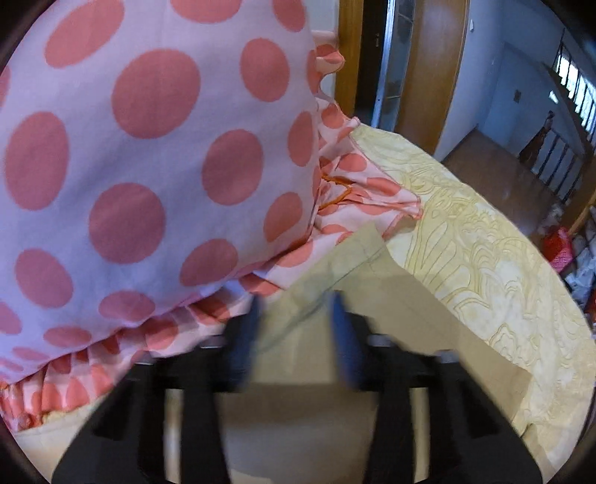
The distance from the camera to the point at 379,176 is 17 cm.
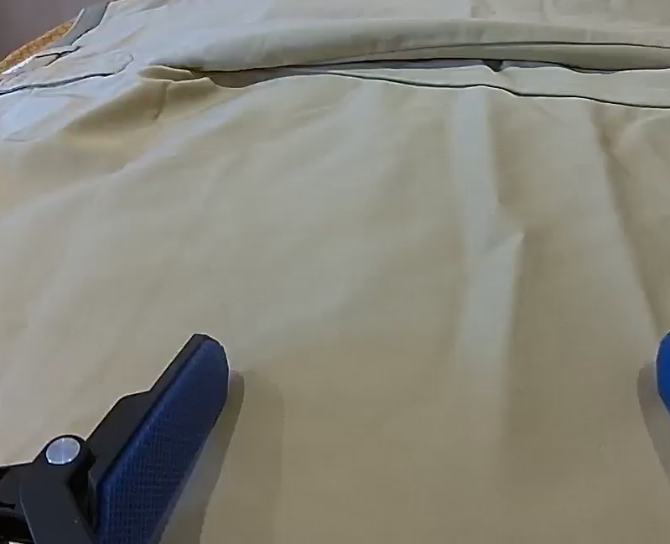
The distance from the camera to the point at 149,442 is 8 cm.
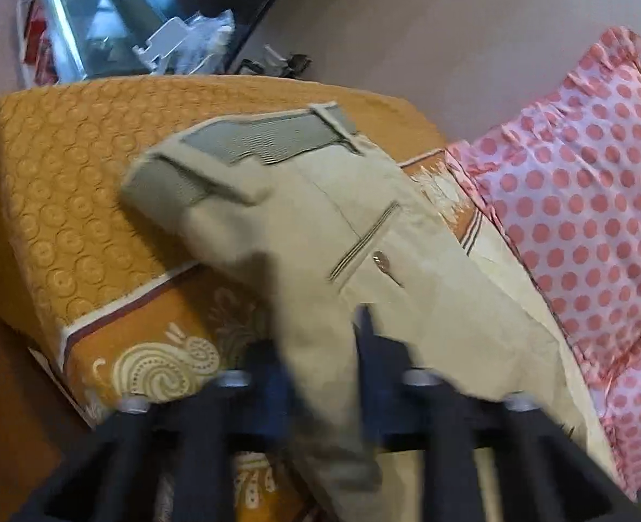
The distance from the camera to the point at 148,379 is 9 cm.
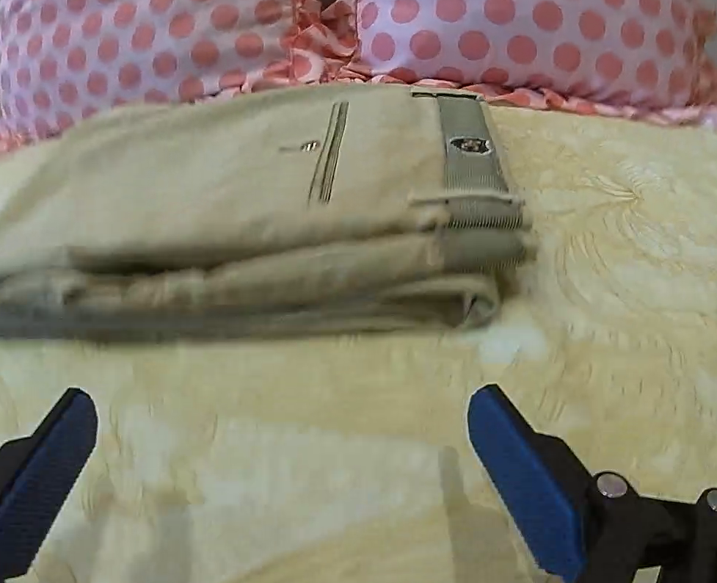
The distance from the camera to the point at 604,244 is 20 cm.
